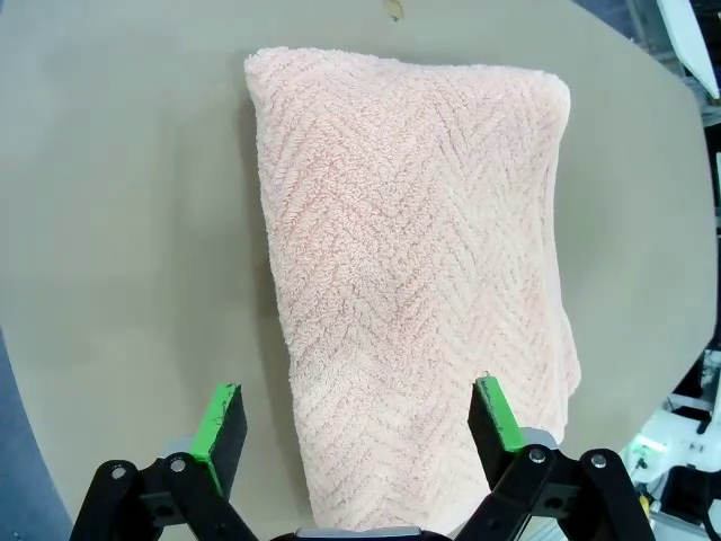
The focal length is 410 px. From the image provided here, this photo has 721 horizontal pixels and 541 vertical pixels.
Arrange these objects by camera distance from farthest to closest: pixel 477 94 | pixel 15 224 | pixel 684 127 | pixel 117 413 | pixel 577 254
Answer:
pixel 684 127
pixel 577 254
pixel 477 94
pixel 117 413
pixel 15 224

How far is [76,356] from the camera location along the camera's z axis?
0.168 metres

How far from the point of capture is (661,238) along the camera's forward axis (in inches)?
19.11

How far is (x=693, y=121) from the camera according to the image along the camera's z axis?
0.630 meters

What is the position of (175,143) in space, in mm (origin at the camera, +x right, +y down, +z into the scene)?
(-95, -68, 188)

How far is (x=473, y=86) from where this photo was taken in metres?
0.198

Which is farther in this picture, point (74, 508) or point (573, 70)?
point (573, 70)

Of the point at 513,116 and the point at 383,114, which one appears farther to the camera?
the point at 513,116

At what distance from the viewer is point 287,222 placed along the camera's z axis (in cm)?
18.0

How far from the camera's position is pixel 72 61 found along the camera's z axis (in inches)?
6.11

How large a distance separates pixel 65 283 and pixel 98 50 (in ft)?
0.406

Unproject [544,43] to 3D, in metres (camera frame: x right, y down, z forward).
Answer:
(0.185, -0.234, 0.333)

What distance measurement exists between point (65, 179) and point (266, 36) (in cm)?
13.7

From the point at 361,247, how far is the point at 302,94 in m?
0.076

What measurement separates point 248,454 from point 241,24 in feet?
0.815

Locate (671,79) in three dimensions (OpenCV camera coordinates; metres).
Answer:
(0.613, -0.387, 0.563)

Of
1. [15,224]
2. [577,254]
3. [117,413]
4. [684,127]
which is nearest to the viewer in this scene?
[15,224]

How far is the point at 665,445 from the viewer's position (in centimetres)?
68.9

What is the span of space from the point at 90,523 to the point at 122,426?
4.68 inches

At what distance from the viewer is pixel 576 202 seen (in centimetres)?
35.5

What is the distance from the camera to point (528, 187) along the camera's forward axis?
0.726ft

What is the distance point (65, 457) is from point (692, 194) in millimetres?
936
